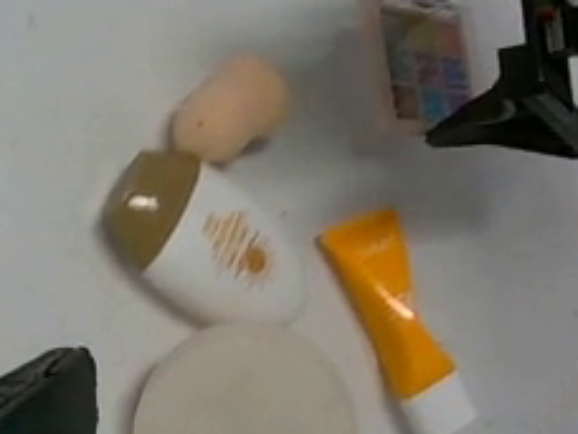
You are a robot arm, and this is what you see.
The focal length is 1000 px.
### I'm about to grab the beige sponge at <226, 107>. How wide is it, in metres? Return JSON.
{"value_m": 0.036}

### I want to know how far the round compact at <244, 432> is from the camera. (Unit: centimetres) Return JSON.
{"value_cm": 39.2}

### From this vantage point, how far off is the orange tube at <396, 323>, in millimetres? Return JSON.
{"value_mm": 474}

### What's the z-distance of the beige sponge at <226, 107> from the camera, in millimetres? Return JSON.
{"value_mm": 424}

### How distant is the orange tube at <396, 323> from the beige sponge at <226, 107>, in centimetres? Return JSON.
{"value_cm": 13.0}

